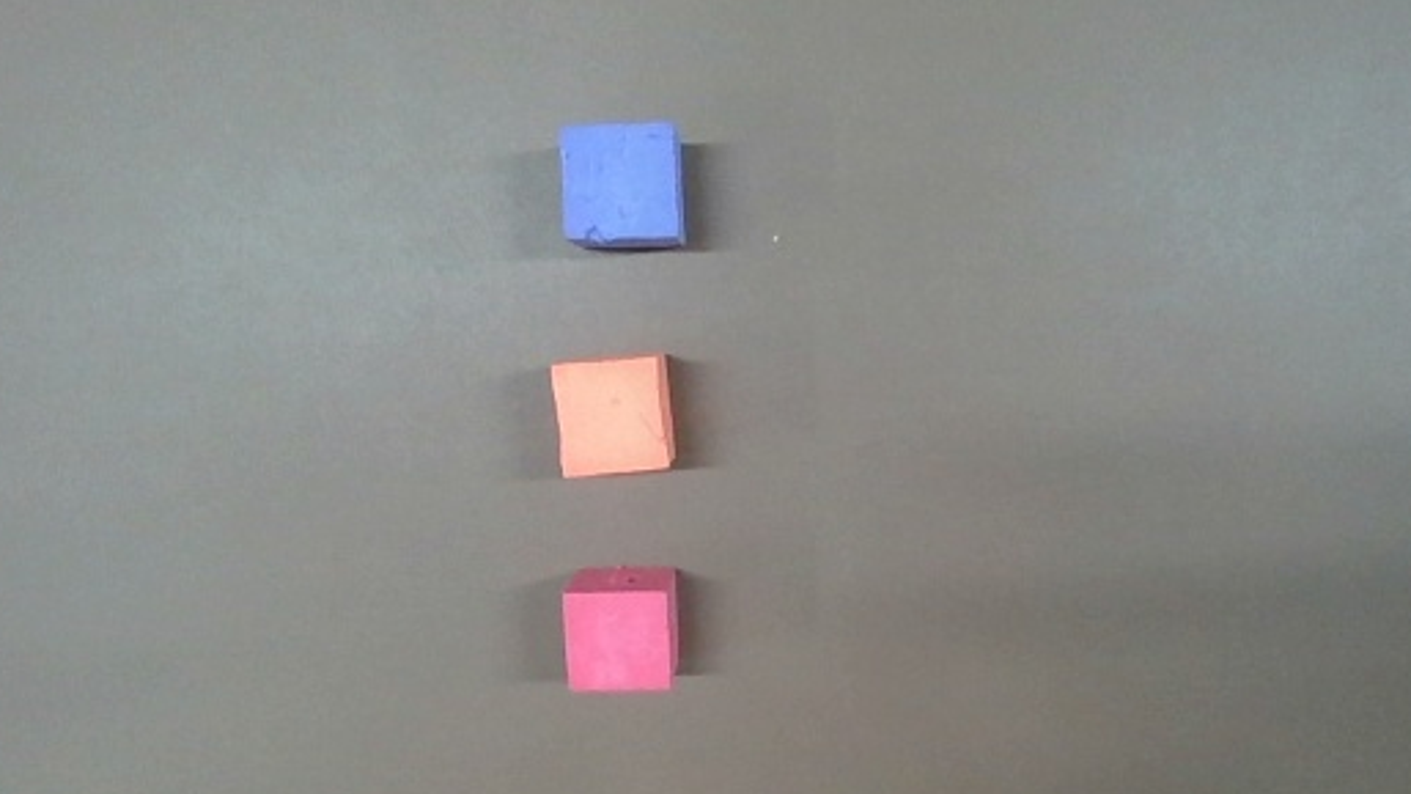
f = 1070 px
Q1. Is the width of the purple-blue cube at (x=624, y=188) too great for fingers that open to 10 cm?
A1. no

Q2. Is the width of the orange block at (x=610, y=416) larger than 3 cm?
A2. yes

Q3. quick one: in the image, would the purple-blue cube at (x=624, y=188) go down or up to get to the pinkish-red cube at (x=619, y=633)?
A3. down

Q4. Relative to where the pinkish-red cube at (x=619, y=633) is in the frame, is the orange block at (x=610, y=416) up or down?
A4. up

